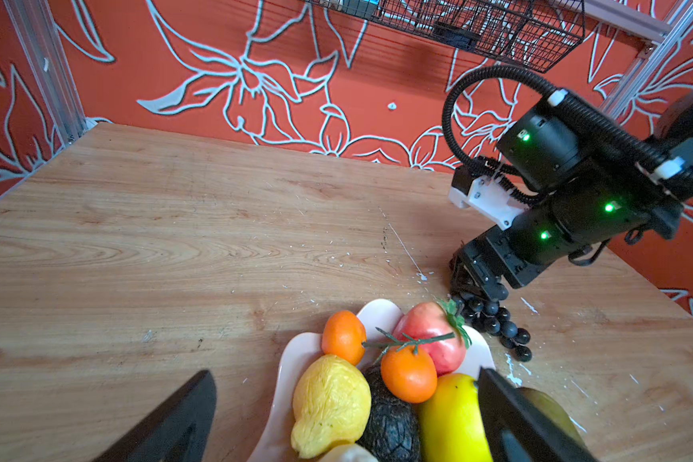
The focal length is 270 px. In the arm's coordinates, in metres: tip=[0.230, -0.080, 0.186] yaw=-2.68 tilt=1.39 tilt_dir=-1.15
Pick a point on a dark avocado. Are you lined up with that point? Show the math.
Dark avocado: at (390, 426)
Where the gripper would land if lowered vertically: below the picture
Offset right in the picture ≈ 0.065 m
Offset up in the picture ≈ 0.029 m
Picture right, in the arm's axes = (cos(yaw), sin(yaw)) = (cos(-2.68), sin(-2.68)) = (-0.895, -0.445)
Picture up, in the arm's axes = (-sin(yaw), cos(yaw)) = (0.445, -0.895)
Move = offset right · picture right + offset up · picture up = 0.065 · (-0.895, -0.445) + 0.029 · (0.445, -0.895) = (-0.045, -0.055) m
Goal = tip + move = (0.230, -0.080) + (-0.045, -0.055) = (0.185, -0.135) m
Length of the move = √((-0.045)² + (-0.055)²) = 0.071 m
Lined up (within 0.02 m)? 0.071 ≥ 0.02, so no
